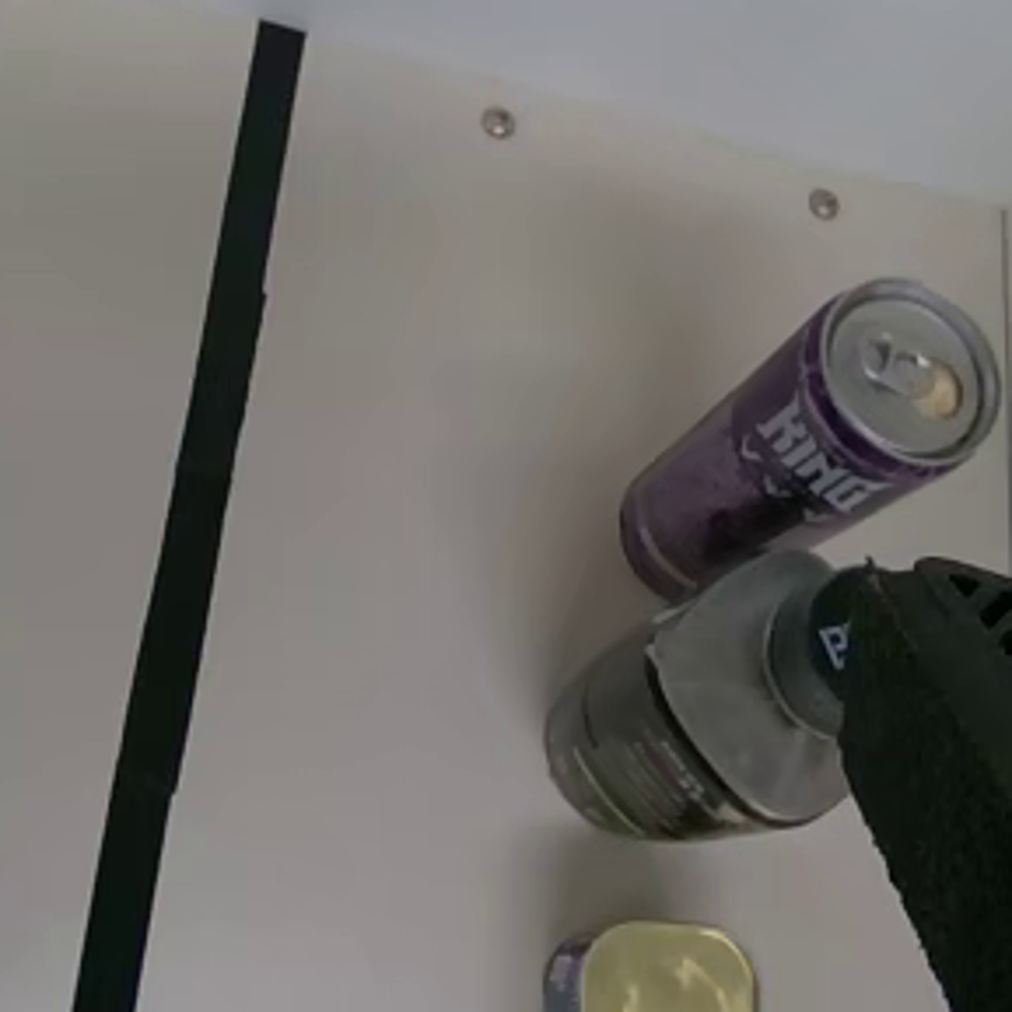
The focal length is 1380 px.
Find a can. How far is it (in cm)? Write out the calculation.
Location: (880, 393)
Endpoints: (760, 364), (849, 524)
Size in the image = √((849 - 760)² + (524 - 364)²) = 183 px
Actual size ≈ 5.2 cm
Distance = focal length × actual size / size in the image = 1380 × 5.2 / 183 = 39.2 cm
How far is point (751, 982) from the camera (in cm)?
41.3
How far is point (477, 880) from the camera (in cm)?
44.9
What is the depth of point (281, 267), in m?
0.499
